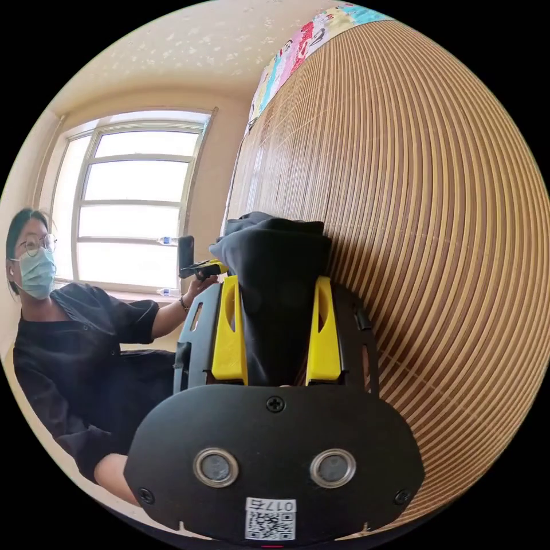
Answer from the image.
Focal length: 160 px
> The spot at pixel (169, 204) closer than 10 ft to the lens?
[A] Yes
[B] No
A
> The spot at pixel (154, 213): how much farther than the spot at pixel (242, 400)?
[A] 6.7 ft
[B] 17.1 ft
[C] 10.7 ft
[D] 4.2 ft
D
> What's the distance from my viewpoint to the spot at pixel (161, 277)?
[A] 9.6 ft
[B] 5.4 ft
B
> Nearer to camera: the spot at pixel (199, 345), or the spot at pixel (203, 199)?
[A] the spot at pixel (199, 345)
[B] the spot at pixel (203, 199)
A
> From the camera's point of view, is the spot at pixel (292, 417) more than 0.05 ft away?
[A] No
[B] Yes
B
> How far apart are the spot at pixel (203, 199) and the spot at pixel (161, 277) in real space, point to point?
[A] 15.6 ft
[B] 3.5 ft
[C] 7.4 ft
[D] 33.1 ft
B
